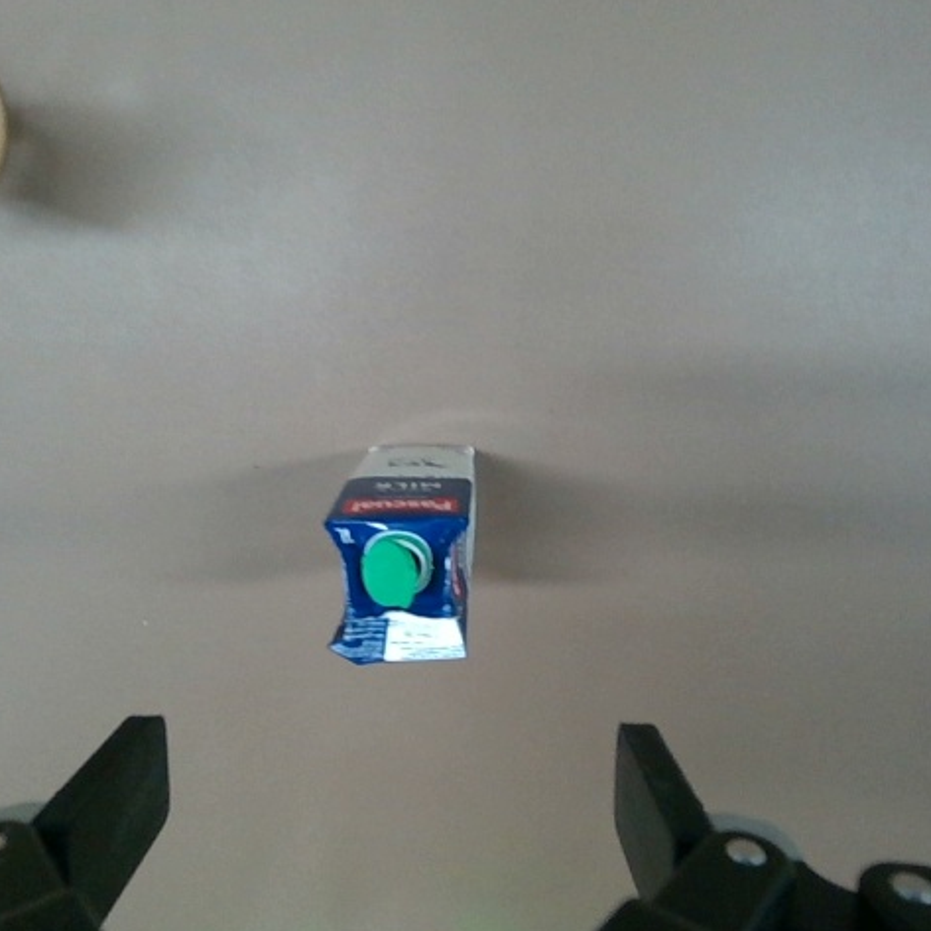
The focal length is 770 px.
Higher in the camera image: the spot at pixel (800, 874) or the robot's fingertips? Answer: The robot's fingertips
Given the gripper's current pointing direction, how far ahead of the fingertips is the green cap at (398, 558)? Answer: Roughly 193 millimeters
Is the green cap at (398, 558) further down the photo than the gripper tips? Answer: No
